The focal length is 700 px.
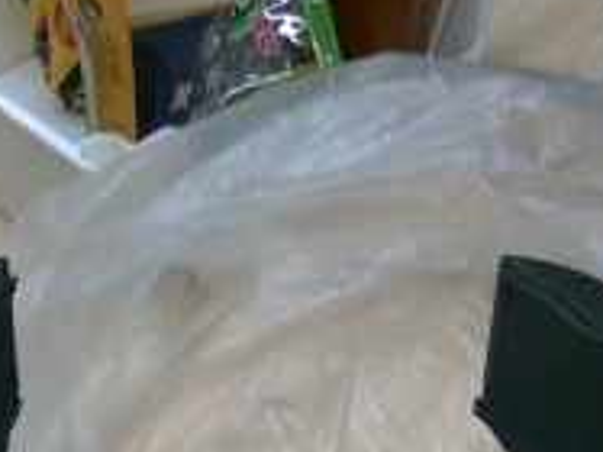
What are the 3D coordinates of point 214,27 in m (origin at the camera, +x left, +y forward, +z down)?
(0.029, 0.230, -0.065)

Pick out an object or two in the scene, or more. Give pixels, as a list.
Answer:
- plastic bag (417,263)

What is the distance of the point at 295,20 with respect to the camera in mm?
352

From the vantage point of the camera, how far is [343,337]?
0.272m

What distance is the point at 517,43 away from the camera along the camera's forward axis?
46.5 centimetres

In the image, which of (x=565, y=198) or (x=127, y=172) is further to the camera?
(x=565, y=198)

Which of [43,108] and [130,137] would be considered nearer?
[130,137]

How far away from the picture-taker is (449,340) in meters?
0.276

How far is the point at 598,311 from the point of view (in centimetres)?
8.5

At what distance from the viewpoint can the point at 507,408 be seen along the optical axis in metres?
0.099

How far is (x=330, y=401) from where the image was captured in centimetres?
25.4

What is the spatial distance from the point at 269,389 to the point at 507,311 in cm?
16.9

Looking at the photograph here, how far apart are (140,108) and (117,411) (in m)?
0.106

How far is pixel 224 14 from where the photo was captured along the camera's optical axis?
23.1 centimetres

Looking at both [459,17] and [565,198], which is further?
[459,17]

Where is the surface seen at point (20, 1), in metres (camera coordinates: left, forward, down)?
(0.153, 0.367, -0.123)

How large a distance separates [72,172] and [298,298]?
4.02 inches

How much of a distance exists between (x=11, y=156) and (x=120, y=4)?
81 millimetres
